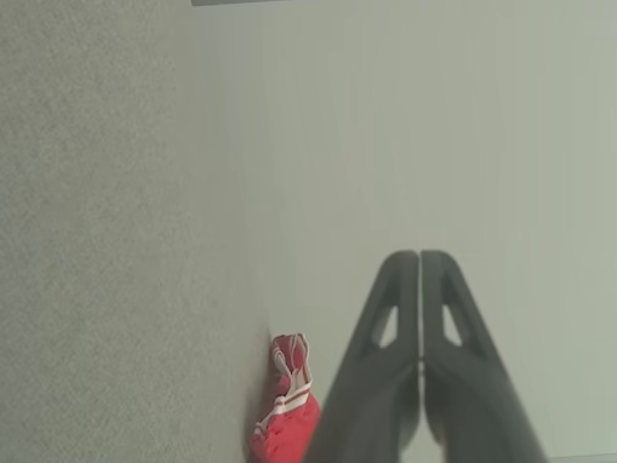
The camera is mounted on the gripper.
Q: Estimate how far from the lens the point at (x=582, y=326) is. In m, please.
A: 0.639 metres
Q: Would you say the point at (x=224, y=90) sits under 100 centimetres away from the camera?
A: yes
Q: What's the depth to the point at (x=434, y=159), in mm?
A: 574 millimetres
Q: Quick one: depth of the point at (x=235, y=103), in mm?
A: 580 millimetres
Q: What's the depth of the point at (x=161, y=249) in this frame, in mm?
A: 383 millimetres
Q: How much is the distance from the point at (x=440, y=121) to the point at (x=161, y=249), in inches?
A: 11.8 inches
